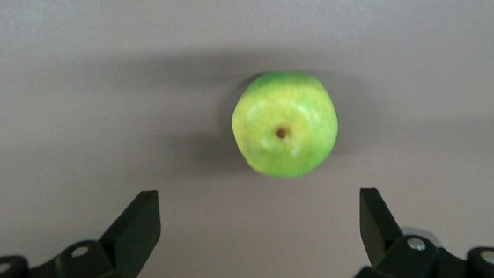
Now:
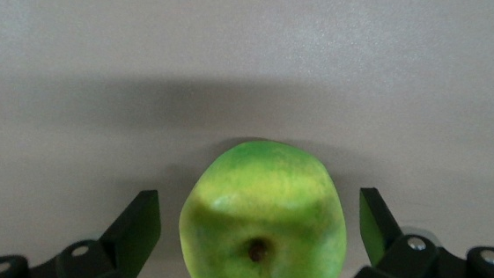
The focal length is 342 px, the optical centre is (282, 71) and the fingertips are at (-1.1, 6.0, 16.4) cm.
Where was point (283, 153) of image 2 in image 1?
[292, 75]
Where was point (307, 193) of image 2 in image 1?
[308, 95]
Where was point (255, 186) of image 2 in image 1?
[276, 93]
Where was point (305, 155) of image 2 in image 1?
[306, 75]
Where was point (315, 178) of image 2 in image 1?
[313, 86]
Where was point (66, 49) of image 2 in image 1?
[124, 31]
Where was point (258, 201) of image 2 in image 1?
[279, 102]
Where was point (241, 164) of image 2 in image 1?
[266, 83]
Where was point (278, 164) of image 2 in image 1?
[289, 81]
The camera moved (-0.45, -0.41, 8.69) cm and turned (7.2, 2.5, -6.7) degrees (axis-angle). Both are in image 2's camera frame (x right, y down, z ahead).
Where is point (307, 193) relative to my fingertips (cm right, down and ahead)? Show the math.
In image 1: (308, 95)
Lens distortion: small
With the camera's turn undone = (308, 95) rotated by (-7.2, -2.5, 6.7) degrees = (288, 141)
Disparity in y = 141 - 193 = -52 px
Pixels from centre = 141 - 71 = 70 px
Depth = (focal length × move down - pixels from centre × move ahead) / disparity = (342 × (-0.41) - 70 × 8.69) / (-52) = (-140.22 - 608.3) / (-52) = -748.52 / (-52) = 14.4 cm
Right of the camera = (x - centre x) × depth / focal length = (307 - 282) × 14.4 / 342 = 1.1 cm
Down from the camera = (y - centre y) × depth / focal length = (193 - 71) × 14.4 / 342 = 5.1 cm
From the fingertips = (right, down, depth) - fingertips = (1.1, 5.1, 14.4) - (-1.1, 6.0, 16.4) = (2.2, -0.9, -2.0) cm
Between the fingers? maybe
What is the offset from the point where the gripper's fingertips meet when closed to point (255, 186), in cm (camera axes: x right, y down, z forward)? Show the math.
In image 1: (276, 93)
Lens distortion: small
With the camera's turn undone = (276, 93) rotated by (-7.2, -2.5, 6.7) degrees = (256, 135)
Disparity in y = 135 - 186 = -51 px
Pixels from centre = 135 - 71 = 64 px
Depth = (focal length × move down - pixels from centre × move ahead) / disparity = (342 × (-0.41) - 64 × 8.69) / (-51) = (-140.22 - 556.16) / (-51) = -696.38 / (-51) = 13.7 cm
Right of the camera = (x - centre x) × depth / focal length = (255 - 282) × 13.7 / 342 = -1.1 cm
Down from the camera = (y - centre y) × depth / focal length = (186 - 71) × 13.7 / 342 = 4.6 cm
From the fingertips = (right, down, depth) - fingertips = (-1.1, 4.6, 13.7) - (-1.1, 6.0, 16.4) = (0.0, -1.4, -2.7) cm
Between the fingers? maybe
